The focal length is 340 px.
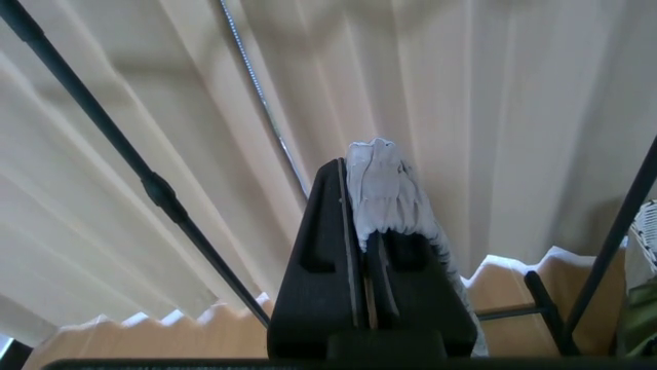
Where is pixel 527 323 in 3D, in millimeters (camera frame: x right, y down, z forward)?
(596, 421, 1014)

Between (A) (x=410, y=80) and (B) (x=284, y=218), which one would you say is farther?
(B) (x=284, y=218)

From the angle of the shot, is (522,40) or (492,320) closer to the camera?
(522,40)

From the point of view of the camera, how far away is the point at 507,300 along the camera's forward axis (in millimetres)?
1075

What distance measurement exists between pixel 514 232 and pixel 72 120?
3.869ft

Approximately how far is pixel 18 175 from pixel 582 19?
3.995 feet

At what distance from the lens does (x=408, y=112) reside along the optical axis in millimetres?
764

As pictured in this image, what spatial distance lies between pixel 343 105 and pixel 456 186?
0.369m

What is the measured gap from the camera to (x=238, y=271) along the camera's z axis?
3.713ft

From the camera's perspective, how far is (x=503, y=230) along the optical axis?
3.398 feet

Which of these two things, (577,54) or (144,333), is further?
(144,333)

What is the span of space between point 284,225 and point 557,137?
0.736m

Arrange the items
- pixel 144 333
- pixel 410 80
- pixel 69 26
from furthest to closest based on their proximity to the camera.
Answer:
pixel 144 333
pixel 410 80
pixel 69 26

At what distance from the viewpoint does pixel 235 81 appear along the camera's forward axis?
0.632m

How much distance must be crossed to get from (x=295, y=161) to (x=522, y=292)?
859mm

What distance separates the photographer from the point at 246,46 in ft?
1.884

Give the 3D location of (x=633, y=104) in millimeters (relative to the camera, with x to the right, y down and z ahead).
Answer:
(625, -164, 695)

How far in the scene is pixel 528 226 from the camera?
3.249ft

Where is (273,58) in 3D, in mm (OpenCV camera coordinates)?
(-100, -226, 602)

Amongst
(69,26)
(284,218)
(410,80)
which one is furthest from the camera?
(284,218)

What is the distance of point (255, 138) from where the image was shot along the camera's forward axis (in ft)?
2.456

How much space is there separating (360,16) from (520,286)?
0.985 meters

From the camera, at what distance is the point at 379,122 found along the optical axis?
28.50 inches
